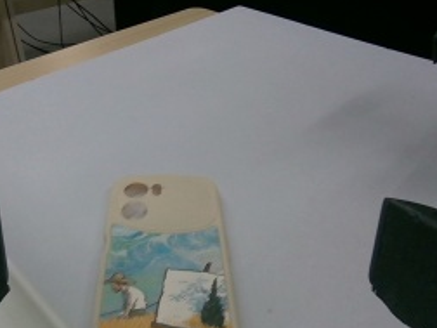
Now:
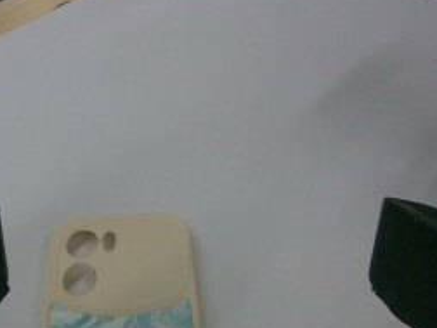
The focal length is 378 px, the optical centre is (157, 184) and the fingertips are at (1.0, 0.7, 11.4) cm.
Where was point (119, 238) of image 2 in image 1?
[164, 188]
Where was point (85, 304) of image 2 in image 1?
[139, 225]
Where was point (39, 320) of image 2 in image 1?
[104, 233]
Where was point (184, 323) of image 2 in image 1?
[213, 241]
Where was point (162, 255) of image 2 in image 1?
[196, 201]
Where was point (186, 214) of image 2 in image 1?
[214, 179]
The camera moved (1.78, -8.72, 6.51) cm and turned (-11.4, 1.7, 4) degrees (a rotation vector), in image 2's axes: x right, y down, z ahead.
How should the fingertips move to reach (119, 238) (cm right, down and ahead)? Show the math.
In image 1: (164, 188)
Lens distortion: small
With the camera's turn undone = (164, 188) rotated by (11.4, -1.7, -4) degrees = (150, 112)
Parallax in y = 112 - 238 = -126 px
Pixels from centre = 112 - 184 = -72 px
Depth = (focal length * move down - pixels from centre * move ahead) / parallax = (378 * (-8.72) - (-72) * 6.51) / (-126) = (-3296.16 - (-468.72)) / (-126) = -2827.44 / (-126) = 22.4 cm
Right of the camera = (x - centre x) * depth / focal length = (119 - 157) * 22.4 / 378 = -2.3 cm
Down from the camera = (y - centre y) * depth / focal length = (238 - 184) * 22.4 / 378 = 3.2 cm
From the fingertips = (right, down, depth) - fingertips = (-2.3, 3.2, 22.4) - (1.0, 0.7, 11.4) = (-3.3, 2.5, 11.0) cm
Between the fingers? no
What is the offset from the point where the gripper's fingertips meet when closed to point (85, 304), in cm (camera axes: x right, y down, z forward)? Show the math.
In image 1: (139, 225)
Lens distortion: small
With the camera's turn undone = (139, 225) rotated by (11.4, -1.7, -4) degrees = (128, 151)
Parallax in y = 151 - 304 = -153 px
Pixels from centre = 151 - 184 = -33 px
Depth = (focal length * move down - pixels from centre * move ahead) / parallax = (378 * (-8.72) - (-33) * 6.51) / (-153) = (-3296.16 - (-214.83)) / (-153) = -3081.33 / (-153) = 20.1 cm
Right of the camera = (x - centre x) * depth / focal length = (85 - 157) * 20.1 / 378 = -3.8 cm
Down from the camera = (y - centre y) * depth / focal length = (304 - 184) * 20.1 / 378 = 6.4 cm
From the fingertips = (right, down, depth) - fingertips = (-3.8, 6.4, 20.1) - (1.0, 0.7, 11.4) = (-4.8, 5.7, 8.7) cm
Between the fingers? no
